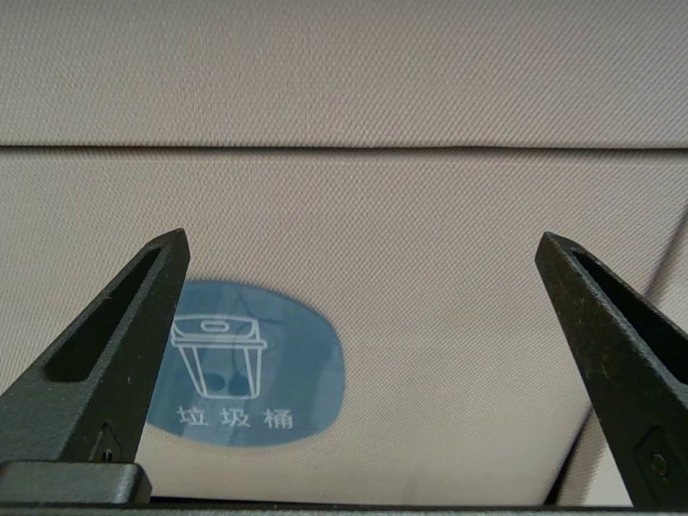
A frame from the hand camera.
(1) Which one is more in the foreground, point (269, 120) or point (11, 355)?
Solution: point (269, 120)
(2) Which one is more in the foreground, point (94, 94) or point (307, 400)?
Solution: point (94, 94)
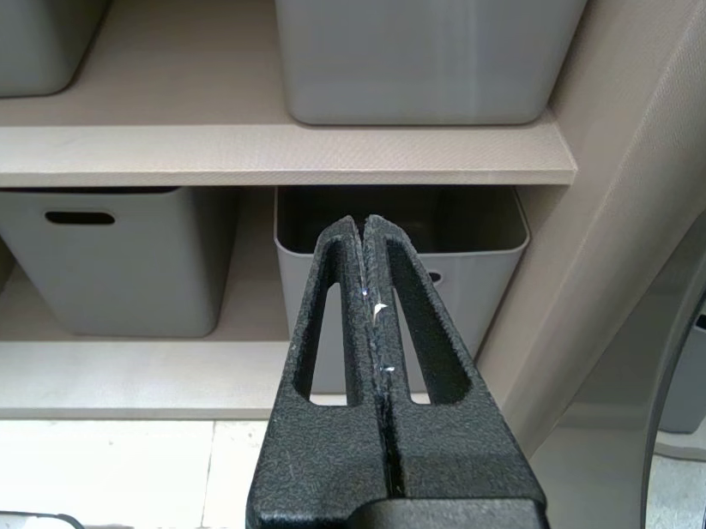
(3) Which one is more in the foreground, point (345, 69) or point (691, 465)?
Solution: point (691, 465)
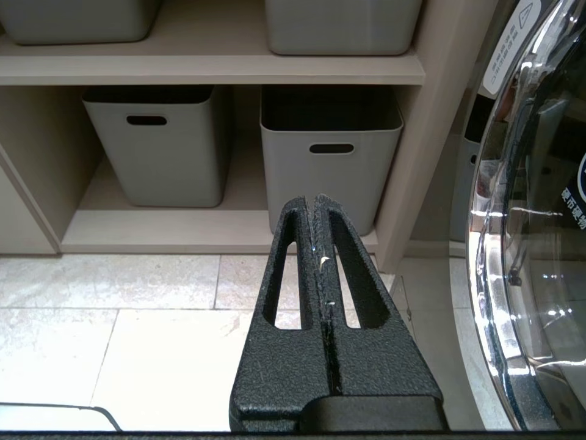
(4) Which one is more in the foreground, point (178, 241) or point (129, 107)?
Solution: point (129, 107)
